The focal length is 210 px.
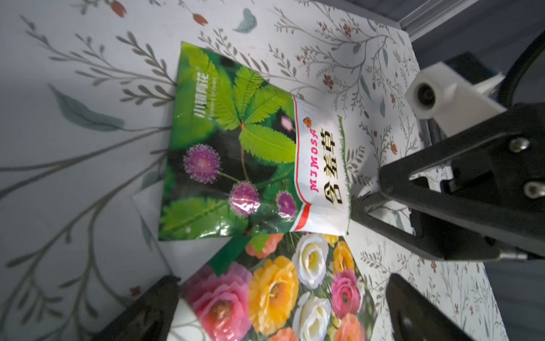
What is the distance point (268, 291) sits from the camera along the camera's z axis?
128 millimetres

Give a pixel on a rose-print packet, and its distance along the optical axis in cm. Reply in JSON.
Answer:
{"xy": [289, 292], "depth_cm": 13.6}

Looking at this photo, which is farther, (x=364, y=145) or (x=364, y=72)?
(x=364, y=72)

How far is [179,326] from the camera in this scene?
100mm

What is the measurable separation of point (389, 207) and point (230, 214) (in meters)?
0.191

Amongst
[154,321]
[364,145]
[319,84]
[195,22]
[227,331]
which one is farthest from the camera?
[364,145]

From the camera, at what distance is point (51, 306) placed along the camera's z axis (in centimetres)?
7.9

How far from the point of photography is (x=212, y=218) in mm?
111

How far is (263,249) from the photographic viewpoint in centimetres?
13.0

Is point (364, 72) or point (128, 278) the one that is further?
point (364, 72)

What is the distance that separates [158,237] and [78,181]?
3.9 centimetres

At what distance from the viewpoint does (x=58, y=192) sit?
0.085 meters

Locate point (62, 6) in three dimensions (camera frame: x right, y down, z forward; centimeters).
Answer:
(-9.4, -6.9, 9.5)

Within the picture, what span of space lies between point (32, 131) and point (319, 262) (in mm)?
166

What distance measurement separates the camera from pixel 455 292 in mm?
293

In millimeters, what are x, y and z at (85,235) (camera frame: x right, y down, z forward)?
(-75, 24, 87)

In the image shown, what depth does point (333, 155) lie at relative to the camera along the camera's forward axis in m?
0.174

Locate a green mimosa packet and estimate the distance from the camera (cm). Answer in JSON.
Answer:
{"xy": [233, 141], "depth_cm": 12.4}

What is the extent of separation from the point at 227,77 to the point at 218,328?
0.130 m
